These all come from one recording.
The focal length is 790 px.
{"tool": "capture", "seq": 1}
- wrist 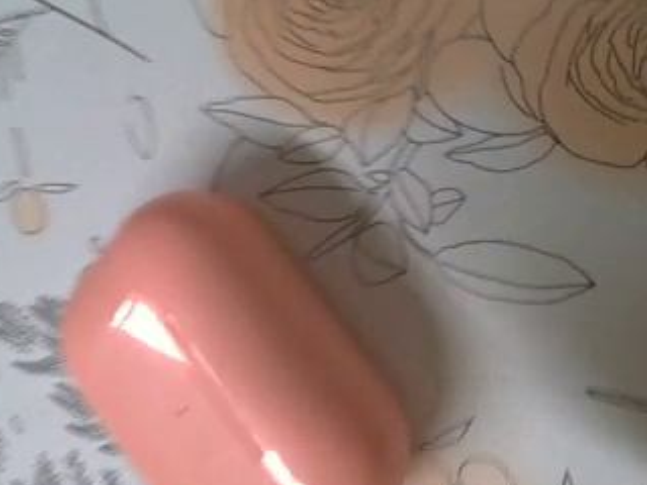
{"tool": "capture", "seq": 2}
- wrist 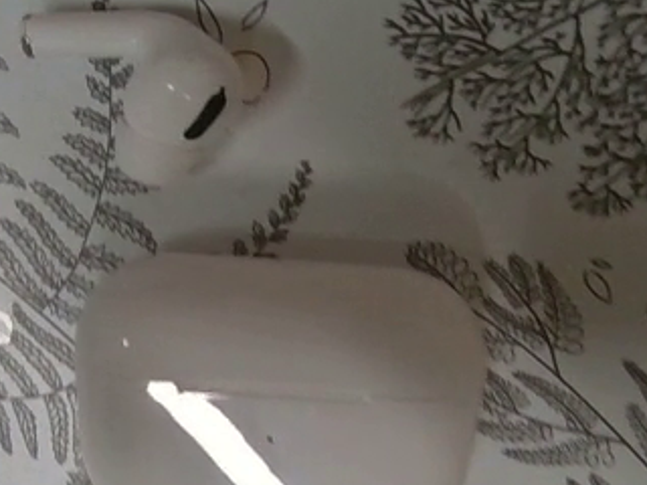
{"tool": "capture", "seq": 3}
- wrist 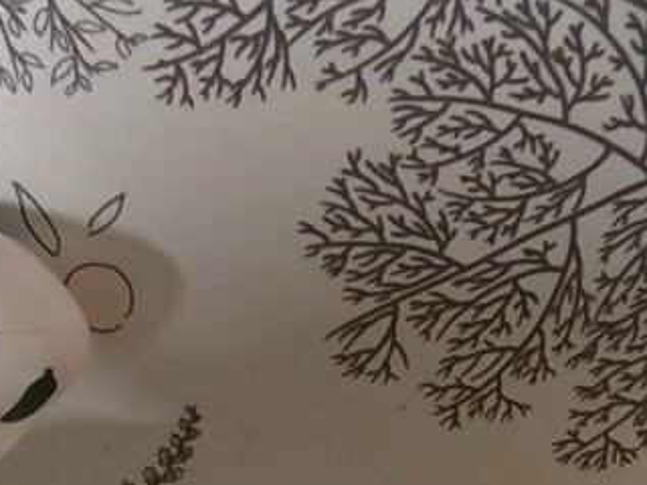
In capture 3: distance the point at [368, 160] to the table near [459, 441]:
3.2 centimetres
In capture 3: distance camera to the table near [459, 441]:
8.6 centimetres
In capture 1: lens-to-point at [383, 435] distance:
10.9 centimetres
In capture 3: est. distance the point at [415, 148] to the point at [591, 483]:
4.3 centimetres
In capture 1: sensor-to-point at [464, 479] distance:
12.1 centimetres
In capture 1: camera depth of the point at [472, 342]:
11.7 centimetres
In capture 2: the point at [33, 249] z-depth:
12.3 centimetres
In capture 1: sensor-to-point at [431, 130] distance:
11.6 centimetres
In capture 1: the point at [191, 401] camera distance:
11.6 centimetres
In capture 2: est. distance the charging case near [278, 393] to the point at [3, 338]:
5.2 centimetres
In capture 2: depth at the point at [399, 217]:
12.4 centimetres
